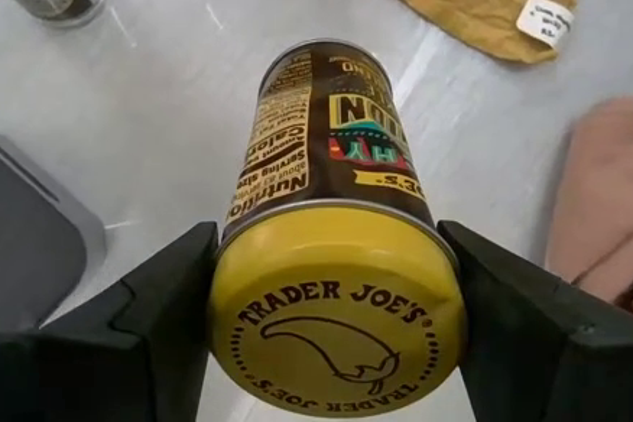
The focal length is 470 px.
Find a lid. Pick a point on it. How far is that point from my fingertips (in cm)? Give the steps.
Where the fingertips would meet: at (328, 247), depth ≈ 11.0 cm
Lid: at (337, 307), depth ≈ 7.7 cm
Ahead = object depth − fingertip depth = 7.7 − 11.0 = -3.3 cm
Right of the fingertips ≈ -0.1 cm
Down from the fingertips ≈ 0.4 cm
Straight-line distance = √(ahead² + right² + down²) = √((-3.3)² + (-0.1)² + 0.4²) = 3.3 cm
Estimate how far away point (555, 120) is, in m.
0.357
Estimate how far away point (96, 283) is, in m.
0.311
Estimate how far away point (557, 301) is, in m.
0.068
